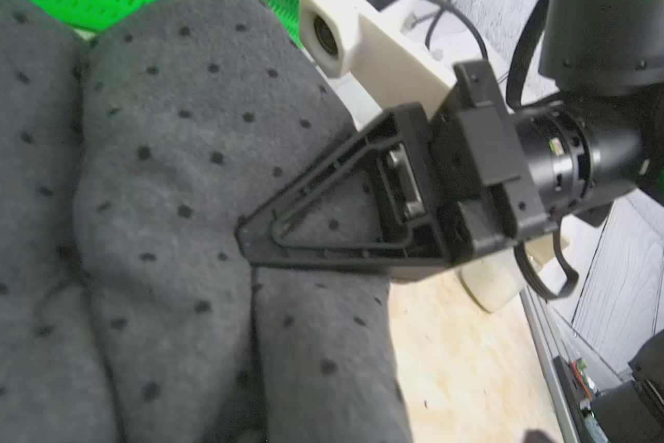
**Question:** Give the horizontal offset in the image from the fingertips to the cloth at pixel (116, 382).
[A] right 7 cm [B] left 7 cm
**Answer:** B

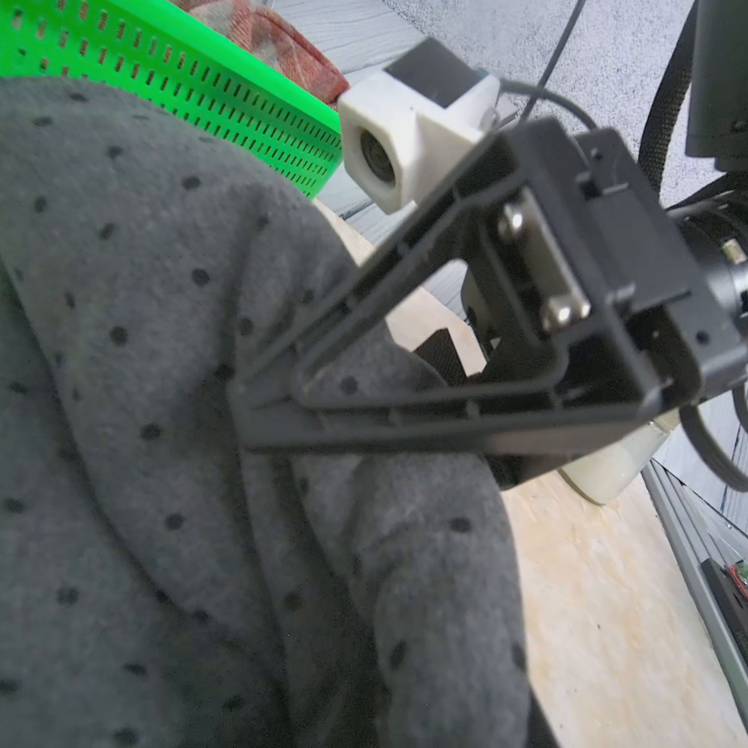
**Question:** Give the horizontal offset in the image from the fingertips to the cloth at pixel (182, 590).
[A] right 6 cm [B] left 6 cm
**Answer:** B

